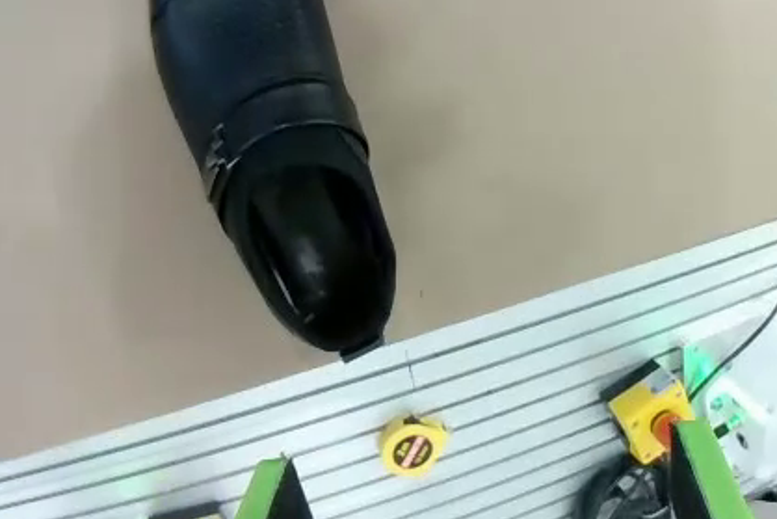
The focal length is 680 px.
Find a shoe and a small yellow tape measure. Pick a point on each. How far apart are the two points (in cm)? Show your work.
Shoe: at (263, 108), depth ≈ 28.5 cm
Small yellow tape measure: at (411, 443), depth ≈ 63.1 cm
Difference across the image ≈ 24.3 cm
Depth difference = 63.1 - 28.5 = 34.6 cm
Distance = √(difference across the image² + depth difference²) = √(24.3² + 34.6²) = 42.3 cm
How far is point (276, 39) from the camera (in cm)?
29.6
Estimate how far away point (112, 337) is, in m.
0.374
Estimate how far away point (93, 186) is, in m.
0.340
